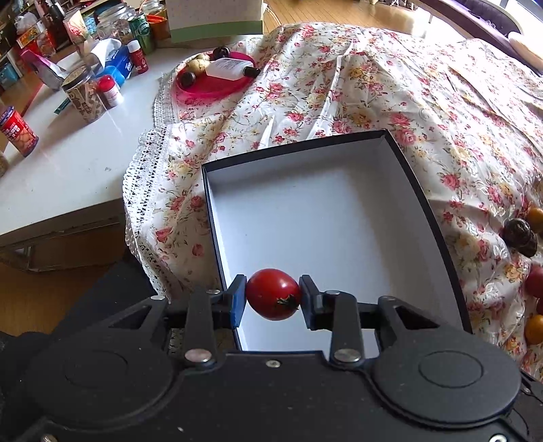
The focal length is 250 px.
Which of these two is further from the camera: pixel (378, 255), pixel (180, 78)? pixel (180, 78)
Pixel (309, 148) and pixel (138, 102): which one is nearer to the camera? pixel (309, 148)
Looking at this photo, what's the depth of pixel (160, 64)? 21.3 inches
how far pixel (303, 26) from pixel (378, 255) 20.6 inches
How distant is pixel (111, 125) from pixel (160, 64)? 9.3 inches
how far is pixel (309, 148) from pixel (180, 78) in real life 15.7 inches
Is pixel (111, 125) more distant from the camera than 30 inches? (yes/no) no
